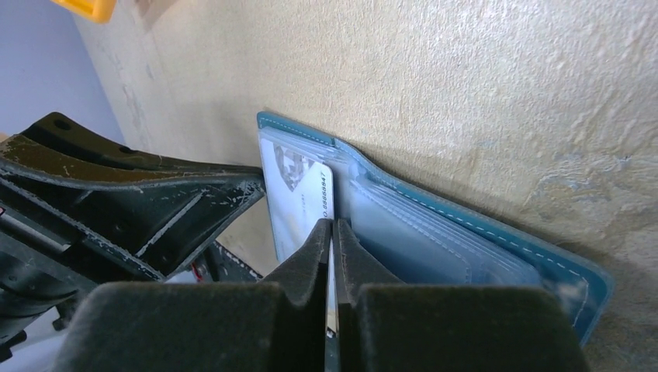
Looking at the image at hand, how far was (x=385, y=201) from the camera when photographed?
0.125 meters

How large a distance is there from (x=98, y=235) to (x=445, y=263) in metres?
0.166

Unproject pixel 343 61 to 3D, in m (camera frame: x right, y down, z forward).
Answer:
(0.003, -0.047, 0.121)

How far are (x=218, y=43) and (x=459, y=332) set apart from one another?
20.0 cm

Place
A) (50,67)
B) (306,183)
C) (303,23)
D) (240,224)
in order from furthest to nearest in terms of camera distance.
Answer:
(50,67), (240,224), (306,183), (303,23)

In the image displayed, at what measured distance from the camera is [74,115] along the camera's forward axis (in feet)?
1.889

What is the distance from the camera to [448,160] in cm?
10.3

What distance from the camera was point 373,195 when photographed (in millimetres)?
130

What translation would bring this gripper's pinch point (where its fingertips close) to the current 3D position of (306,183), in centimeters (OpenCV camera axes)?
(-1.1, -1.9, 0.4)

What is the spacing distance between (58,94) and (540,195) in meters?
0.719

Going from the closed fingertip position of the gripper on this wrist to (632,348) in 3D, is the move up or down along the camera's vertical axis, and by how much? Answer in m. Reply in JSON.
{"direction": "down", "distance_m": 0.024}

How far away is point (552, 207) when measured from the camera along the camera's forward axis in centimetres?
8.5

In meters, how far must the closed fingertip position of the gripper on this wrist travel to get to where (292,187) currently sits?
0.028

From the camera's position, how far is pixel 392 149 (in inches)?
4.70

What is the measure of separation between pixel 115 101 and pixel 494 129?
1.921 feet

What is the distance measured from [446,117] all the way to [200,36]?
0.558 feet

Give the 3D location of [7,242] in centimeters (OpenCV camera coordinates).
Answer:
(-14.9, 2.3, 15.1)

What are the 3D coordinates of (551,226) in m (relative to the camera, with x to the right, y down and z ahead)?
(0.056, 0.009, 0.087)

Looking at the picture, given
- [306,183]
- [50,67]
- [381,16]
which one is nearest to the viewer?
[381,16]

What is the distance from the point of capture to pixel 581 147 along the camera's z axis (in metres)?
0.075

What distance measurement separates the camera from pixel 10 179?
0.148m

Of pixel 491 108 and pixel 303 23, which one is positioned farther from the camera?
pixel 303 23

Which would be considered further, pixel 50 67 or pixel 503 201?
pixel 50 67

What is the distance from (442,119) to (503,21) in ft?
0.097

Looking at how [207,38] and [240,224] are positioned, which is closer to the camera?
[207,38]

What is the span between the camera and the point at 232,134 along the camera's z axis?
221mm

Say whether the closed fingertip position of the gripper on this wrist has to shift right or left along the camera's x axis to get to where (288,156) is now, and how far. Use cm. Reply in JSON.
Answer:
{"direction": "left", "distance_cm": 2.0}
